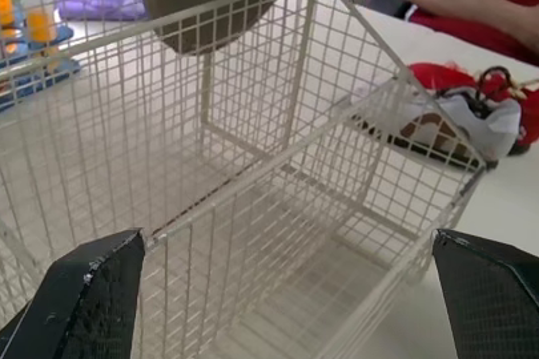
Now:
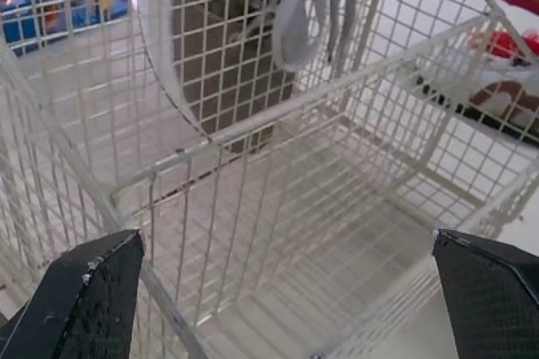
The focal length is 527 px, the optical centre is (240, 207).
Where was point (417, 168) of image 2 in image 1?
[354, 207]
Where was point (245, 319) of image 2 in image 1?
out of view
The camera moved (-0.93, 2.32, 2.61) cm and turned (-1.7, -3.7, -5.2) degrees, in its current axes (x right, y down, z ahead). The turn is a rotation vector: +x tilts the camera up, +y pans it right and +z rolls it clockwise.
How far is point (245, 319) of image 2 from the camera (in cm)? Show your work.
Same point in image 1: out of view, so can't triangulate
Depth ≈ 26.7 cm
